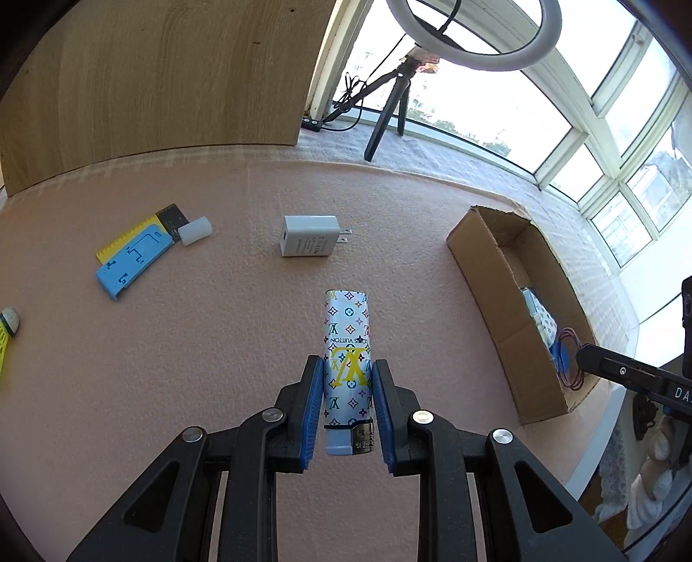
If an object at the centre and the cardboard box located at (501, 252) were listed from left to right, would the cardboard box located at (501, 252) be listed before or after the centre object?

After

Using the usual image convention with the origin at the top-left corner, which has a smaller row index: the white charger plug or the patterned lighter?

The white charger plug

